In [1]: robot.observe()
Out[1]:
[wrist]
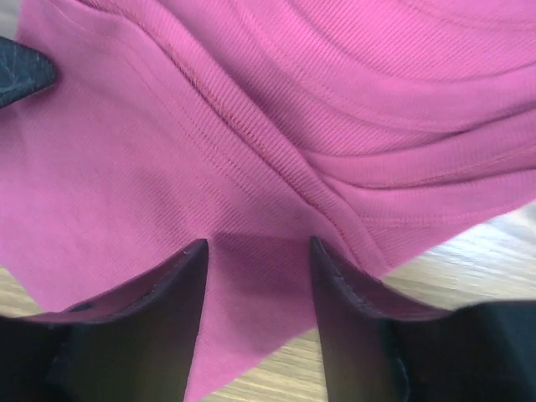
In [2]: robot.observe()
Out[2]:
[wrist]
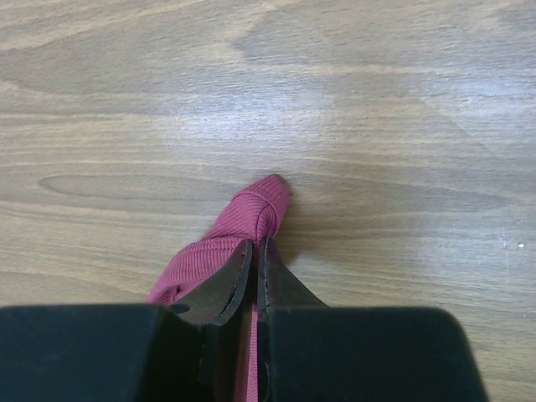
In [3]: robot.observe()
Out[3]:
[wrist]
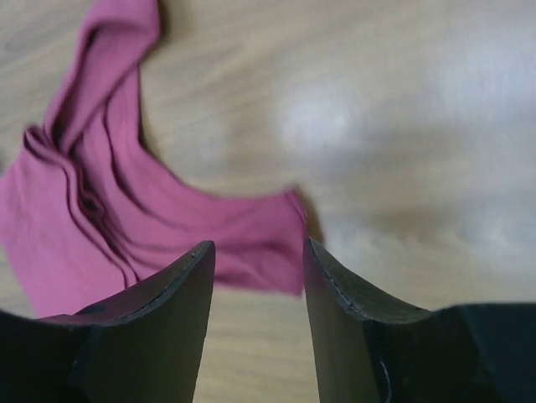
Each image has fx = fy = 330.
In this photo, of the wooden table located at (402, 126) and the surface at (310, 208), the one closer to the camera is the wooden table located at (402, 126).
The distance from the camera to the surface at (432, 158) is 17.9 centimeters.
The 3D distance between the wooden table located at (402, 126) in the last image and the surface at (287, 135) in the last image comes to 6.9 centimeters.
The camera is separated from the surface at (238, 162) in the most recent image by 23.1 centimeters.
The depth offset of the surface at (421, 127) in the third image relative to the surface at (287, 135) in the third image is -3.4 centimeters.
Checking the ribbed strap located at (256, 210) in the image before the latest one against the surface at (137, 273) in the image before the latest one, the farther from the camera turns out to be the surface at (137, 273) in the image before the latest one.
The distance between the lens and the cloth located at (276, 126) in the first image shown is 14.9 centimeters.
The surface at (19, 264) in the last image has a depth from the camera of 38.4 centimeters.
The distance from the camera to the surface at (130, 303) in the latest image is 7.8 centimeters.
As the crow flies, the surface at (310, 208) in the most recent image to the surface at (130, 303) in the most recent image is 15.1 centimeters.
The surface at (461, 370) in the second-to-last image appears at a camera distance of 3.0 centimeters.
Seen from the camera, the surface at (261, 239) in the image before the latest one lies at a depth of 14.2 centimeters.
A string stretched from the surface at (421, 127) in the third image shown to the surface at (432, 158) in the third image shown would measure 1.8 centimeters.
